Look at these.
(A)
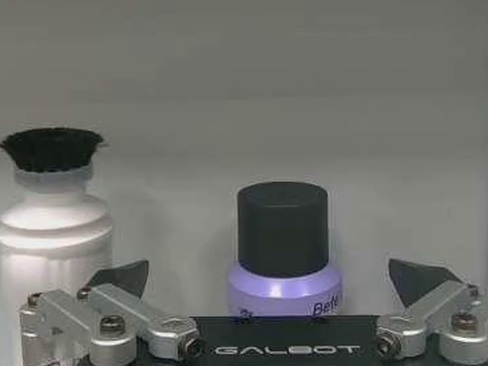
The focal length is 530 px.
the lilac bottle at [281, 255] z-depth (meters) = 0.184
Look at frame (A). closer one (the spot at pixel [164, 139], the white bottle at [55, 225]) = white bottle at [55, 225]
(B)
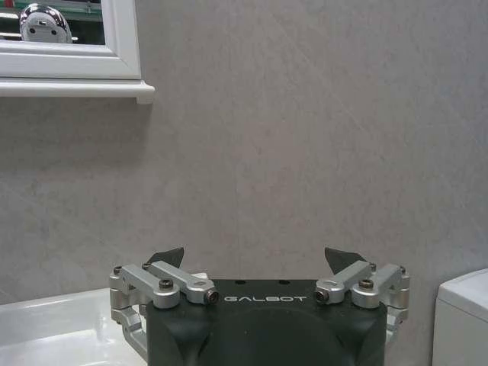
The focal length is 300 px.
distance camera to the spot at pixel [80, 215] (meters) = 0.562
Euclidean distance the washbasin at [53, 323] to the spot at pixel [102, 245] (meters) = 0.162
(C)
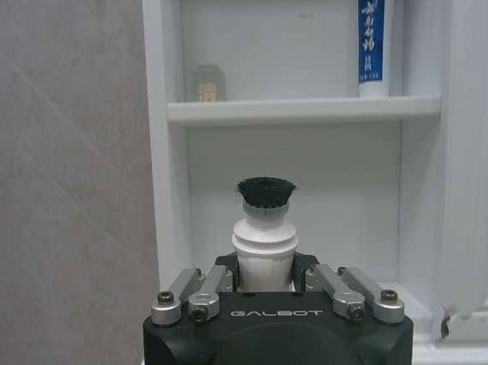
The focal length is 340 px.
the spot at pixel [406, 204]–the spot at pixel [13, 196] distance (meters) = 0.484
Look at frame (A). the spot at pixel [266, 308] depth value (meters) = 0.184
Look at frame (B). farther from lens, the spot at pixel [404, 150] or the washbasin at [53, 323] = spot at pixel [404, 150]
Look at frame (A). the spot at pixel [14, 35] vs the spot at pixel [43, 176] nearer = spot at pixel [43, 176]
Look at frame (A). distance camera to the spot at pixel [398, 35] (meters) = 0.212
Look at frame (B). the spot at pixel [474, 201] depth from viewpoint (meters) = 0.854
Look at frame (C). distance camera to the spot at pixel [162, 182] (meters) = 0.314
